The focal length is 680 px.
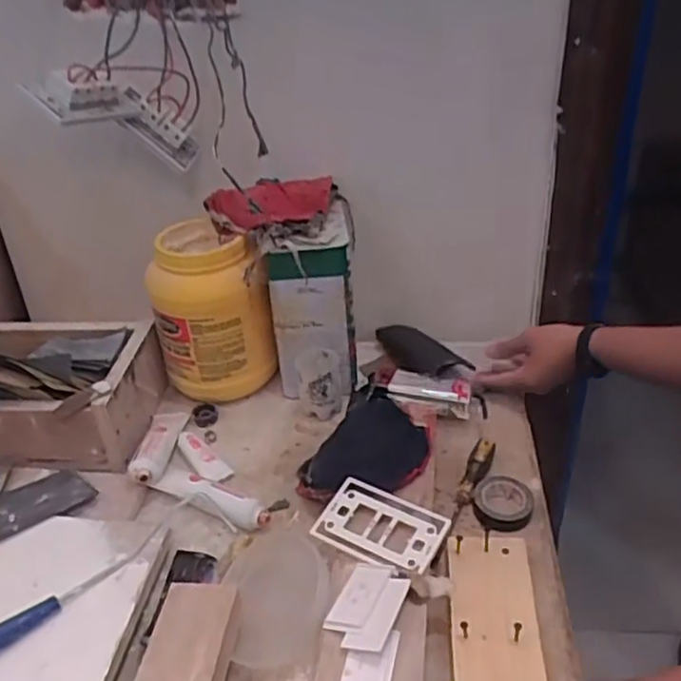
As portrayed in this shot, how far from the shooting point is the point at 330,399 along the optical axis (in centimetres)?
89.7

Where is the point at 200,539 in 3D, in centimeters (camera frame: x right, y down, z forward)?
(-15.7, 22.3, 76.5)

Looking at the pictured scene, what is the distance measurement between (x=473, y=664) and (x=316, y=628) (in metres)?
0.142

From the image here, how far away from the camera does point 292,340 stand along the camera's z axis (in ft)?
2.965

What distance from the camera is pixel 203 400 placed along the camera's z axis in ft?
3.119

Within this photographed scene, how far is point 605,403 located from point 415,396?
110.6cm

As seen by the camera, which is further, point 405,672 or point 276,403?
point 276,403

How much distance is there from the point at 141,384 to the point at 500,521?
0.471m

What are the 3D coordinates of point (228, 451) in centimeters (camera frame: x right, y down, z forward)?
(-14.2, 14.1, 86.7)

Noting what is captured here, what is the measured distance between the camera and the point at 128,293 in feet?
3.555

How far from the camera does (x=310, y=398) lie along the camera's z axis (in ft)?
2.916

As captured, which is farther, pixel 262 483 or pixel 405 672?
pixel 262 483

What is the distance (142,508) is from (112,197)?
1.430 ft

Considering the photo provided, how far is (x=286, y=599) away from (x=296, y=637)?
0.116 feet

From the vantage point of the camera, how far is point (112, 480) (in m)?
0.810

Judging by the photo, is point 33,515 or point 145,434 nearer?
point 33,515

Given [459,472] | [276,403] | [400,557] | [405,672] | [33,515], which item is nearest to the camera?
[405,672]

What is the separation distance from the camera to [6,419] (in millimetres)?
818

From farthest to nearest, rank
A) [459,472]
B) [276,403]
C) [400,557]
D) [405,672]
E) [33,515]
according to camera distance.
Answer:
[276,403], [459,472], [33,515], [400,557], [405,672]

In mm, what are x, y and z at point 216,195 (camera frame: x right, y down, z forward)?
(-159, -186, 875)

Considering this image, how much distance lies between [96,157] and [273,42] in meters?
0.279

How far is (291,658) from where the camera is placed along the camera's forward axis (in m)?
0.618

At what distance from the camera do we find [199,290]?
867 mm
